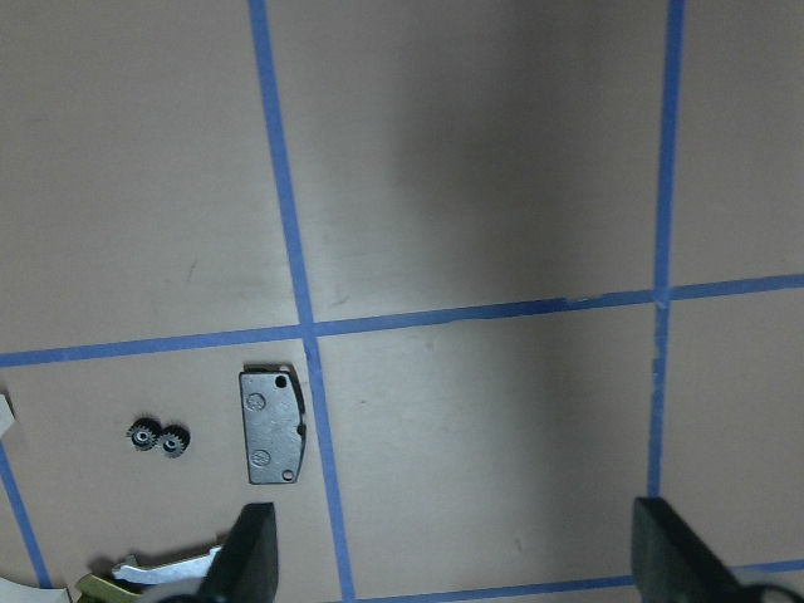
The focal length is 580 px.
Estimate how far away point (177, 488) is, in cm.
43.9
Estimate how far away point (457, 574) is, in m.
0.464
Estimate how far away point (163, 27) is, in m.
0.342
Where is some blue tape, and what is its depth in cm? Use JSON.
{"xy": [6, 474], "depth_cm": 43.5}
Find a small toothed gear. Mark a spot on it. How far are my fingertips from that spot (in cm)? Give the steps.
Where the fingertips would meet: pixel (450, 512), depth ≈ 16.0 cm
Small toothed gear: pixel (173, 440), depth ≈ 41.5 cm
Forward = object depth − fingertip depth = 41.5 − 16.0 = 25.5 cm
Right of the fingertips ≈ -17.7 cm
Down from the fingertips ≈ 4.0 cm
Distance = √(forward² + right² + down²) = √(25.5² + (-17.7)² + 4.0²) = 31.3 cm
